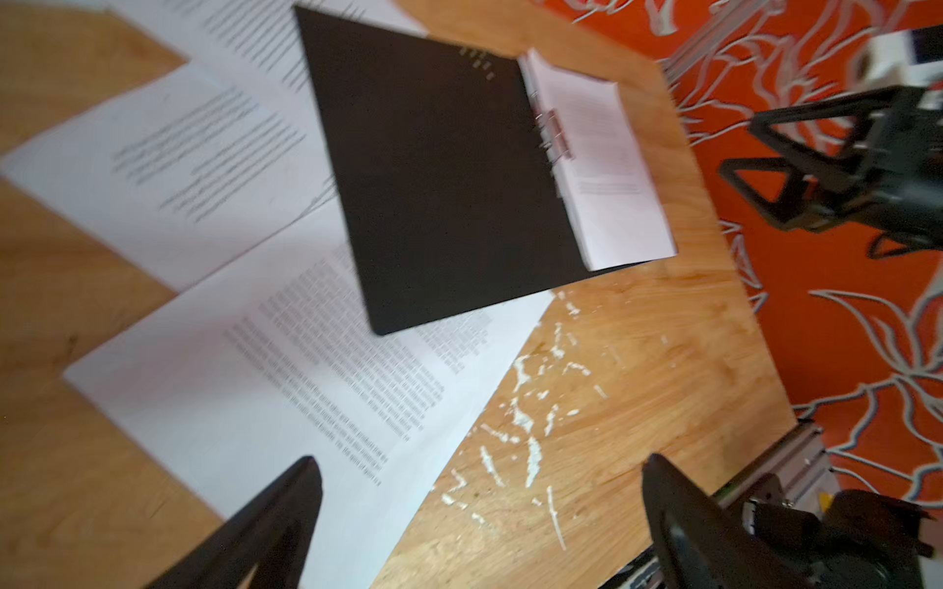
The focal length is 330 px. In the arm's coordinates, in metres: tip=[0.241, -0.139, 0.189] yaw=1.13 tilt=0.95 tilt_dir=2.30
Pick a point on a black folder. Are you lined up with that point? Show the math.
Black folder: at (463, 240)
Going straight down, the gripper lands at: (359, 445)
Error right in the image: about 0.080 m
Error up in the image: about 0.174 m
Image right, in the arm's axes = (cos(yaw), sin(yaw)) = (cos(1.13), sin(1.13)) = (0.427, 0.904)
Image up, in the arm's axes = (-sin(yaw), cos(yaw)) = (-0.904, 0.427)
Move = error right * image right + error up * image up = 0.080 * (0.427, 0.904) + 0.174 * (-0.904, 0.427) = (-0.123, 0.147) m
New position = tip + move = (0.241, -0.139) + (-0.123, 0.147) = (0.118, 0.008) m
Length of the move = sqrt((-0.123)^2 + 0.147^2) = 0.192 m
Lined up (within 0.02 m)? 0.192 >= 0.02, so no
